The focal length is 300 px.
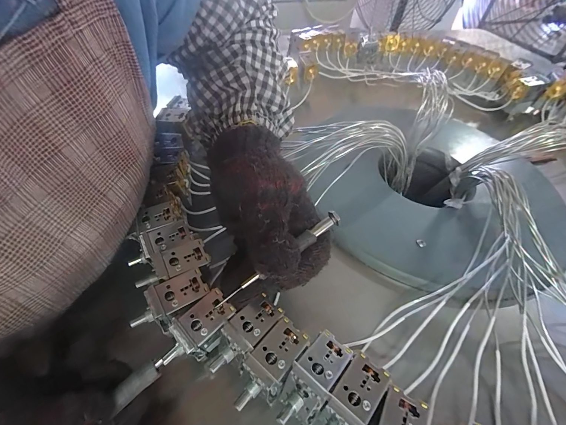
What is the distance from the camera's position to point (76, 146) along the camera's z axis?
0.17 meters

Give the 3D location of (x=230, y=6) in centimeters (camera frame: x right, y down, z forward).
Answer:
(-4.5, -17.6, 25.1)

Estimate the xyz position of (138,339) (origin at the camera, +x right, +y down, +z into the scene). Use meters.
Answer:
(-0.122, 0.107, 0.242)

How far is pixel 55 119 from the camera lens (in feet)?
0.52

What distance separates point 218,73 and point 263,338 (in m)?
0.20

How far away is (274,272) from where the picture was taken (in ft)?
0.58

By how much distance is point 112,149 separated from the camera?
192mm

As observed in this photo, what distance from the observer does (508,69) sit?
0.51 meters

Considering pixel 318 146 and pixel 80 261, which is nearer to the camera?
pixel 80 261

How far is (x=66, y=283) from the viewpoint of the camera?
0.18 m

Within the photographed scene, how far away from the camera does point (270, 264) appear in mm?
177

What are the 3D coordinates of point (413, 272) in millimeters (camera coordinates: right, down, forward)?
(121, 57, 287)

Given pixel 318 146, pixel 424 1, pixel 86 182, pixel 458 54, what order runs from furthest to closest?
pixel 424 1, pixel 458 54, pixel 318 146, pixel 86 182

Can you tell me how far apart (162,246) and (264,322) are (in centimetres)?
9.7

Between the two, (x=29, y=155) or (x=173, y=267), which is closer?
(x=29, y=155)

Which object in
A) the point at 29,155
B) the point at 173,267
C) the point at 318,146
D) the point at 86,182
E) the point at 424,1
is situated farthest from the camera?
the point at 424,1

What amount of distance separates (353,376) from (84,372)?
161mm

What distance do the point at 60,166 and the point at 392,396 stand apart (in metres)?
0.23

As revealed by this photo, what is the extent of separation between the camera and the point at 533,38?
78.40 inches

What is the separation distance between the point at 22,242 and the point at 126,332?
0.394 feet

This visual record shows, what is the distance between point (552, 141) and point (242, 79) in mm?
344

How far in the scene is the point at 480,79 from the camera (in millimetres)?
547

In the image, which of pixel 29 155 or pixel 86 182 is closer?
pixel 29 155
